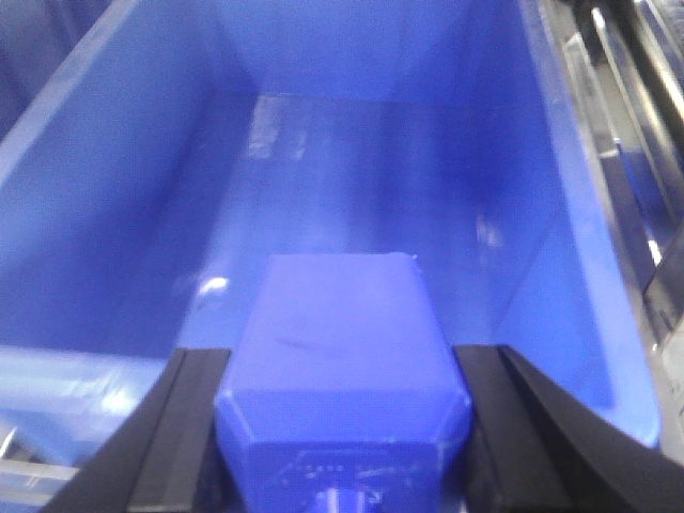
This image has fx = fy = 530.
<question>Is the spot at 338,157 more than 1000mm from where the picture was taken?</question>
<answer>no</answer>
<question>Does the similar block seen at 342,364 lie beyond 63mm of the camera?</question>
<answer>yes</answer>
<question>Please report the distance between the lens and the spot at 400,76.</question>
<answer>Close to 604mm.</answer>
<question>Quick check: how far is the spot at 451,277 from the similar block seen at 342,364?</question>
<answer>The distance is about 382mm.</answer>
